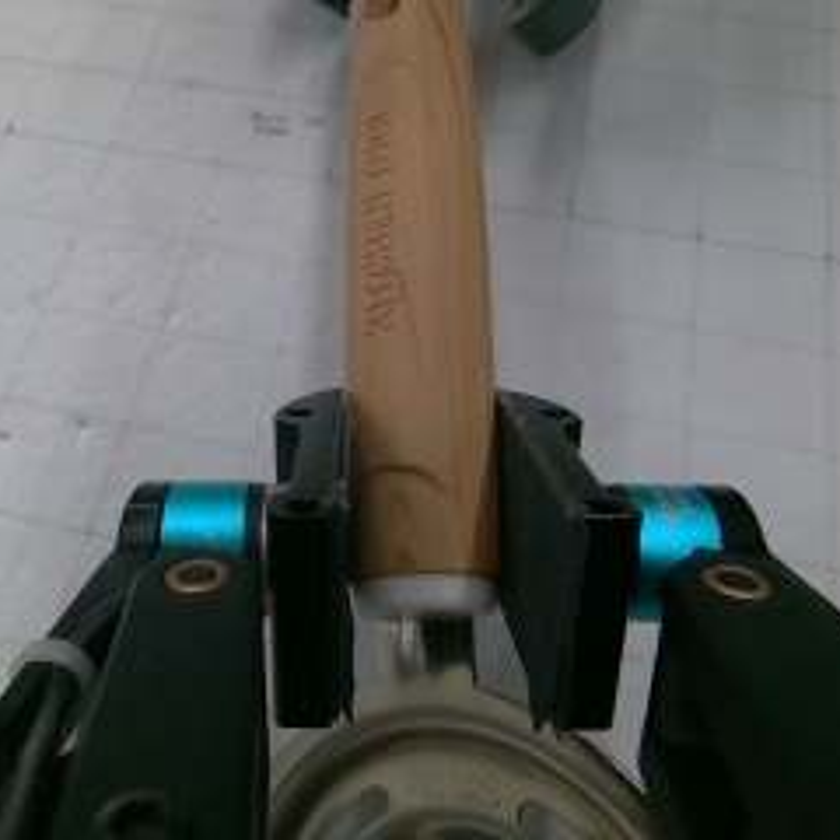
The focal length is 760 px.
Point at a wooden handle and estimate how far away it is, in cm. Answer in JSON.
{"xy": [421, 379], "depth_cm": 8.7}
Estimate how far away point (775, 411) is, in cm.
13.1
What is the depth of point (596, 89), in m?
0.158
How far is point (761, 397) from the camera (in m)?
0.132
